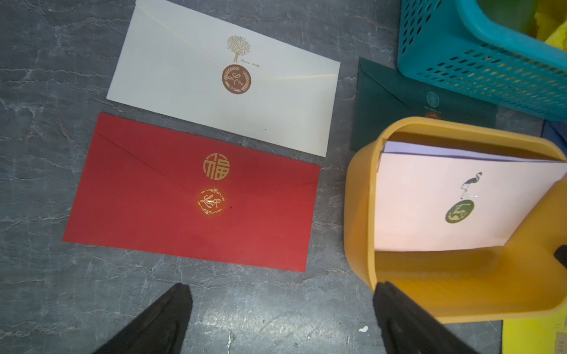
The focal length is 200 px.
> Q: lateral offset of the green seal at pixel x=461, y=209 from the end effector's fingertips. Say it as you would aloud.
eighteen centimetres right
> Find how much the round seal at pixel x=237, y=80 is above or below the end effector axis, per the wrist camera. Say it as you would aloud.
eight centimetres up
> can u tell if the round seal at pixel x=237, y=80 is left or right of gripper
left
